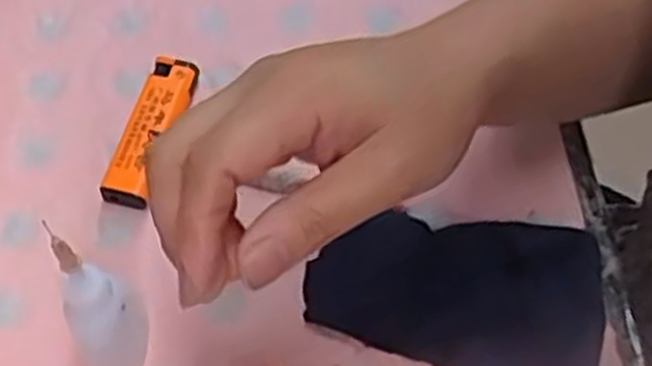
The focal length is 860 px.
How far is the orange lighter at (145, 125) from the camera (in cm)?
41.4
